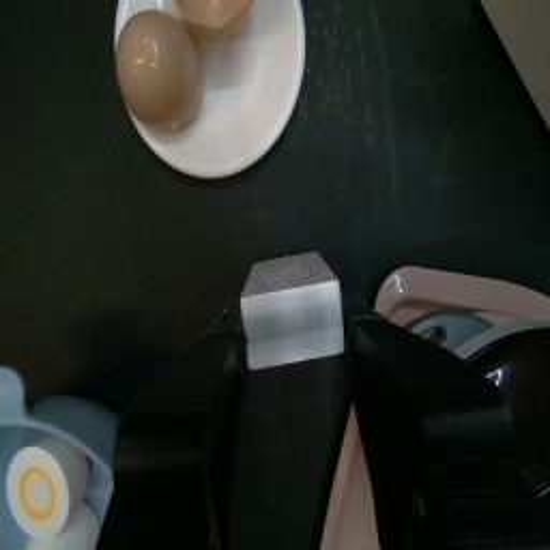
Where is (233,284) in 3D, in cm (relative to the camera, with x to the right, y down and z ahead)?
(-2.6, 0.5, 20.1)

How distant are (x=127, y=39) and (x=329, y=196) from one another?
11.7 centimetres

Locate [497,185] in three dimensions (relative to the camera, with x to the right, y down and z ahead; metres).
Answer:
(0.128, -0.038, 0.194)

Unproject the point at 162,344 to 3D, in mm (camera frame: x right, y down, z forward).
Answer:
(-70, 33, 204)

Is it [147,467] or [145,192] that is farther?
[145,192]

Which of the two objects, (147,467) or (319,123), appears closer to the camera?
(147,467)

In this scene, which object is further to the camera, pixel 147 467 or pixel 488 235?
pixel 488 235

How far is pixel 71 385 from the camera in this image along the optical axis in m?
0.207

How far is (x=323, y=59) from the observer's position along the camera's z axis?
18.9 cm

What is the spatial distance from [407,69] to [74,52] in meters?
0.190

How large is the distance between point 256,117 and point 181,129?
0.138 ft

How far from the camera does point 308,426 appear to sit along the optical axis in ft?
0.681

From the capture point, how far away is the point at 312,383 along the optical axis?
0.674ft

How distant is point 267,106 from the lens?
0.618 feet

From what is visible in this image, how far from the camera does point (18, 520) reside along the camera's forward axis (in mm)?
180

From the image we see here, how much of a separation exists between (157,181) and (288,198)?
77mm

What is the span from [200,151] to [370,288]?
0.115 metres

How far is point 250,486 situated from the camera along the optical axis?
0.211 meters

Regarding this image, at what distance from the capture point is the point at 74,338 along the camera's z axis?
20.5 cm

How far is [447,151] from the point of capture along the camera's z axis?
0.193 m

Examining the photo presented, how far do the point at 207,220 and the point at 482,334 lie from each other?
146mm
